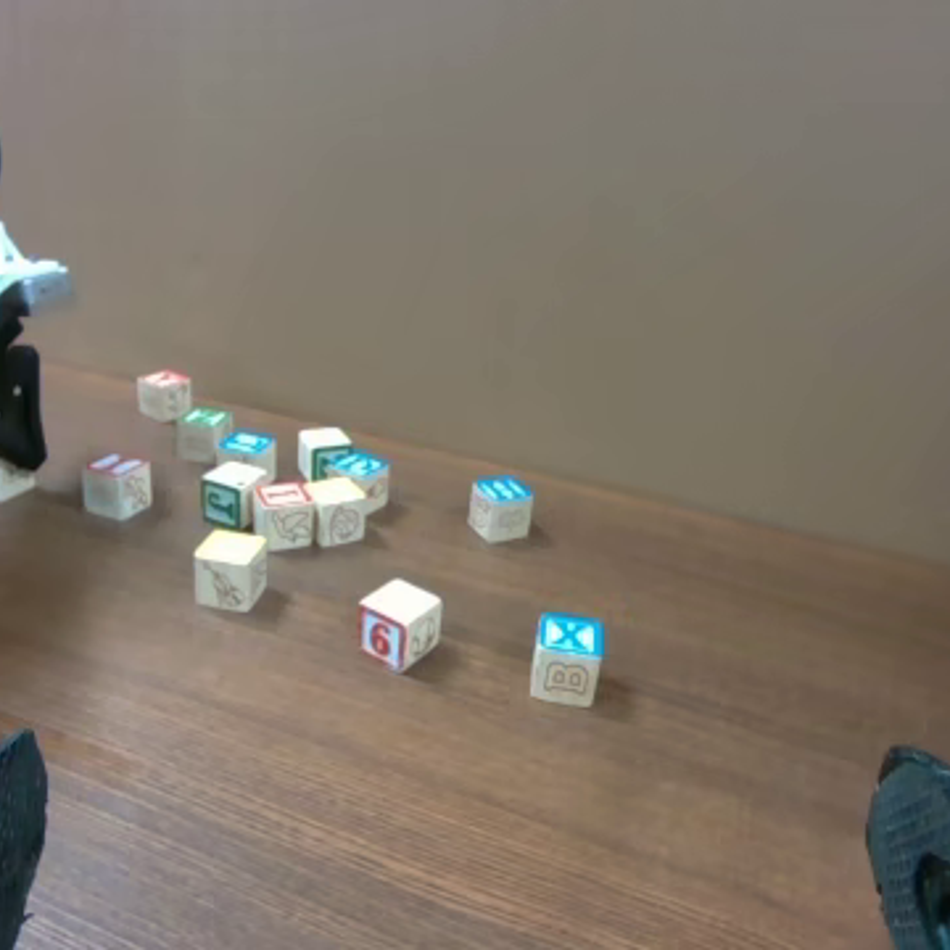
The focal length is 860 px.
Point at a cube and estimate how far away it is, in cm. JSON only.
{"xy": [399, 608], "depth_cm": 41.3}
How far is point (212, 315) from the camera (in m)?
0.700
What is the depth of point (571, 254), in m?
0.589
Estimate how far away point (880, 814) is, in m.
0.094
